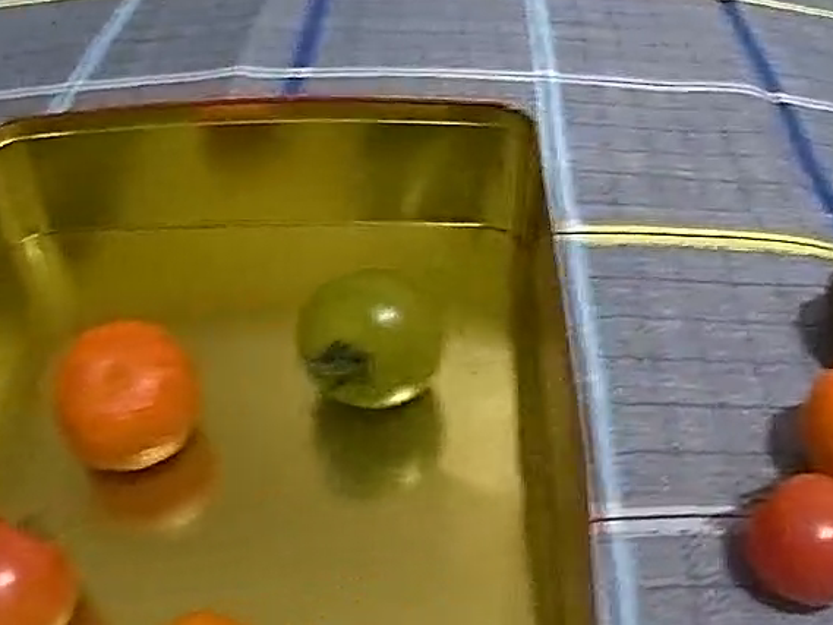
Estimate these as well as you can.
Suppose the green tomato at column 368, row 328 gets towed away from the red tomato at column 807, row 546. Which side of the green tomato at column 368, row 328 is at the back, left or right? right
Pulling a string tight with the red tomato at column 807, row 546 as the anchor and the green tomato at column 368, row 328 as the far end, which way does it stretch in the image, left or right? left
